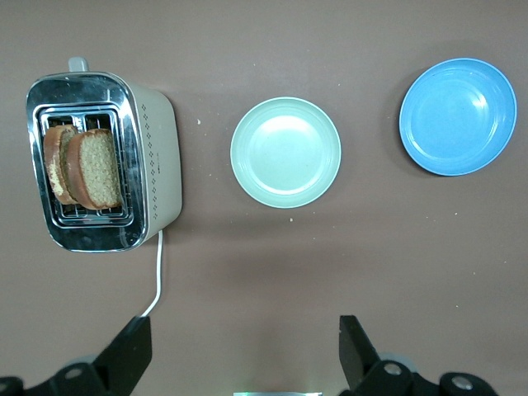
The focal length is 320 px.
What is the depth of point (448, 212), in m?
0.60
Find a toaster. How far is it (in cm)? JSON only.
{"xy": [157, 140], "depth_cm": 49.4}
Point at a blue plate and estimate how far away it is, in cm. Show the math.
Location: (459, 115)
Endpoints: (418, 77), (497, 156)
Span in pixels = sqrt((497 - 418)^2 + (156 - 77)^2) = 112 px
Physical span ≈ 19.7 cm
Distance from the camera = focal length * physical span / span in pixels = 320 * 19.7 / 112 = 56.3 cm
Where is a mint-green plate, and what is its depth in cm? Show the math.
Location: (285, 151)
Endpoints: (230, 153), (341, 153)
Span in pixels = 341 - 230 = 111 px
Physical span ≈ 19.9 cm
Distance from the camera = focal length * physical span / span in pixels = 320 * 19.9 / 111 = 57.4 cm
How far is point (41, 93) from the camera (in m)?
0.42
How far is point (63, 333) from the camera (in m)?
0.70
